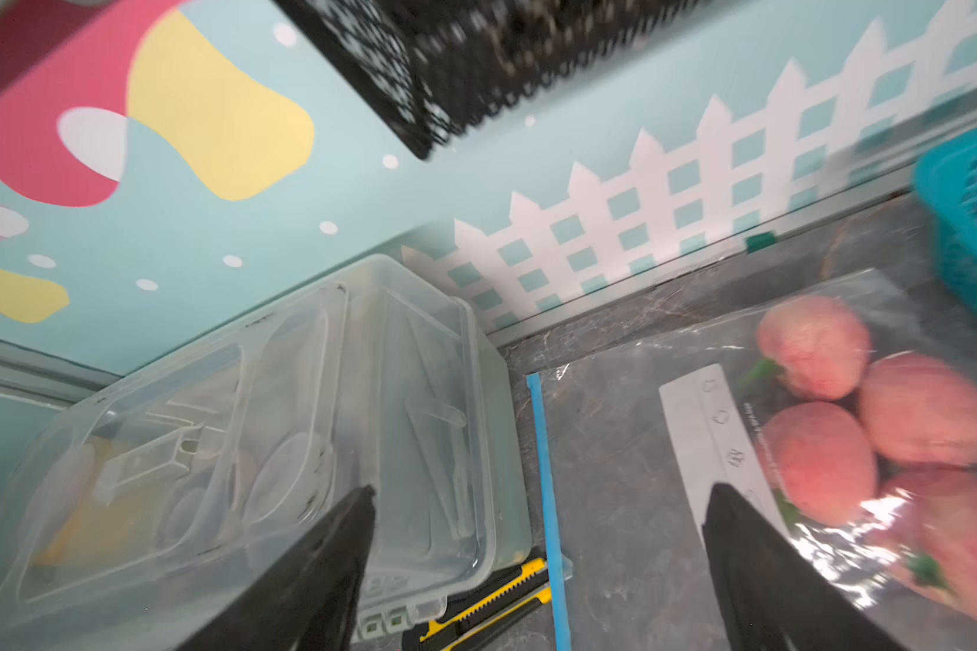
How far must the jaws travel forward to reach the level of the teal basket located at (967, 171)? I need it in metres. ~0.230 metres
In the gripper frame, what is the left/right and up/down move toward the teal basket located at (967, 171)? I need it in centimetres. 31.6 centimetres to the right and 3.0 centimetres up
